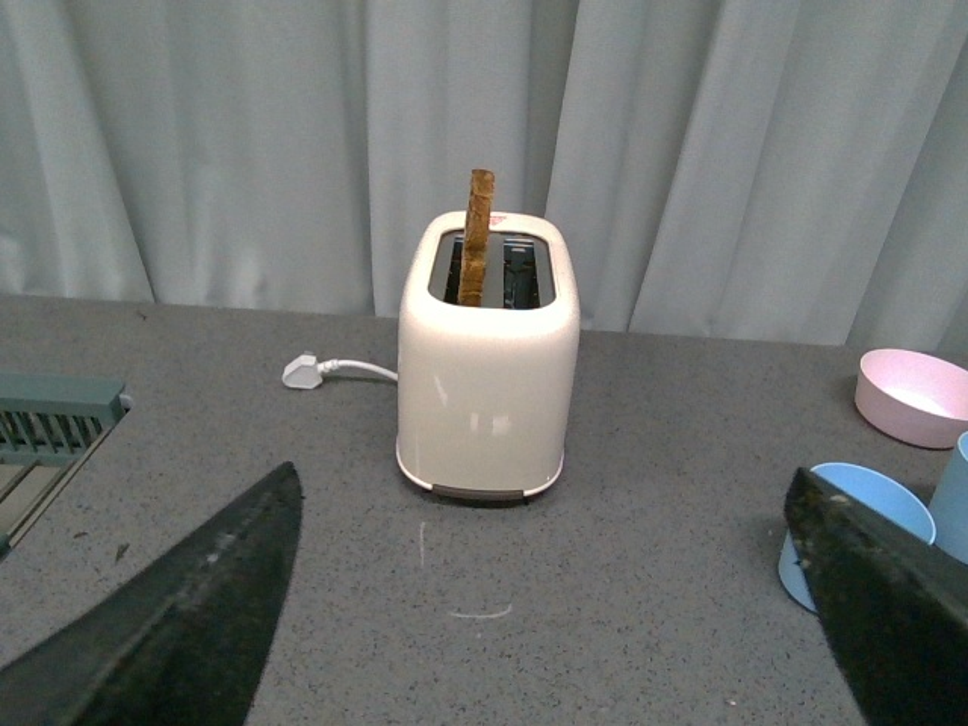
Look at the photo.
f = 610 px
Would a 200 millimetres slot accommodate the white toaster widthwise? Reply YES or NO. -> YES
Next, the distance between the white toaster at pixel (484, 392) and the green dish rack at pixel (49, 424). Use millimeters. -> 455 millimetres
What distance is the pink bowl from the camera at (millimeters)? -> 637 millimetres
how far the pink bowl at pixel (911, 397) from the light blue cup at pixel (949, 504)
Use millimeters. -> 220 millimetres
